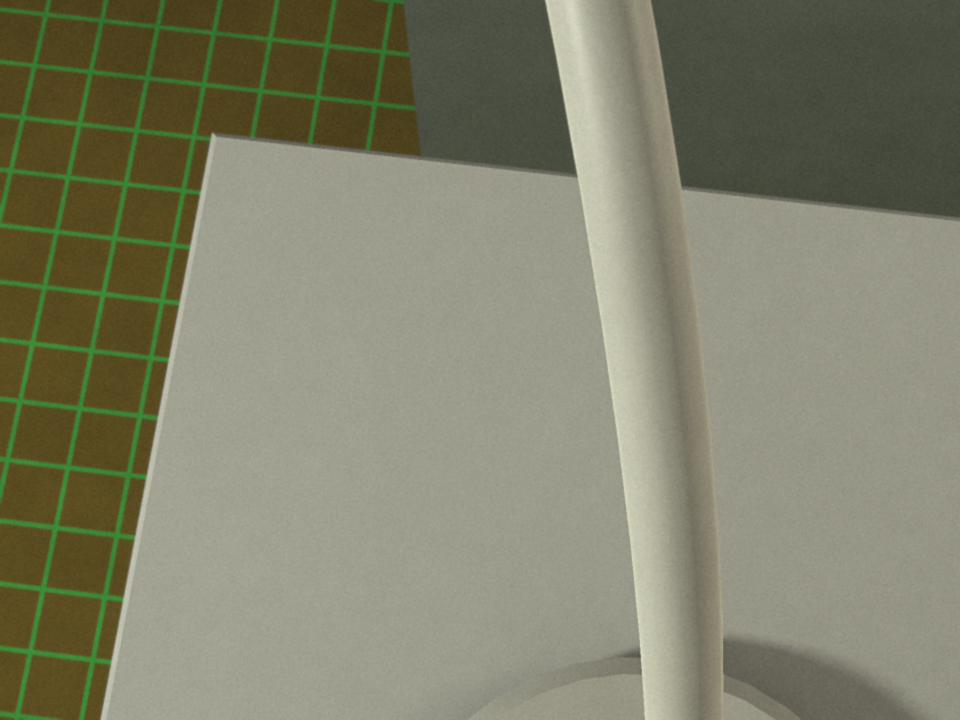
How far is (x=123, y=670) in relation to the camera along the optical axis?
0.475m

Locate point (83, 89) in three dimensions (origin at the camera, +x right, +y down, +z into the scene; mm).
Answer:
(-322, -220, 1441)

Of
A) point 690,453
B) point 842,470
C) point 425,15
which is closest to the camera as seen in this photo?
point 690,453

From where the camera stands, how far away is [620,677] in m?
0.455

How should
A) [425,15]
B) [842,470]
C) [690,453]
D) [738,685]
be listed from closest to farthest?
[690,453]
[738,685]
[842,470]
[425,15]

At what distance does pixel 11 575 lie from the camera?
4.340 feet

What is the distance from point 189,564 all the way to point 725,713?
0.149 metres

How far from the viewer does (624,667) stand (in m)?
0.457

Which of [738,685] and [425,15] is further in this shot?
[425,15]

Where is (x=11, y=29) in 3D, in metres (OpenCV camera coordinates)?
(-0.385, -0.271, 1.458)

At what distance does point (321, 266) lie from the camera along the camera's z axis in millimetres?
509

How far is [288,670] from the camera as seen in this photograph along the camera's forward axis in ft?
1.556

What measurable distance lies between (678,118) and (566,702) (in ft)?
2.430

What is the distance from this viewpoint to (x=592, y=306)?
504mm

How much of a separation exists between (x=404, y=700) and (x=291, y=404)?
0.088 metres

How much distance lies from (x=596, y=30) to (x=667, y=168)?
0.058 ft

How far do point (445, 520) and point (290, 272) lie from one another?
3.35 inches

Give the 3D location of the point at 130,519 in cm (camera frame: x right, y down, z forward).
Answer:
(-26.3, 12.0, 133.4)

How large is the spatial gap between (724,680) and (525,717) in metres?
0.052

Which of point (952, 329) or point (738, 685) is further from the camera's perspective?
point (952, 329)

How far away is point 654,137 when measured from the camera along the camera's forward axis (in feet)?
0.649

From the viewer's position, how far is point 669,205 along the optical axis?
0.201 m
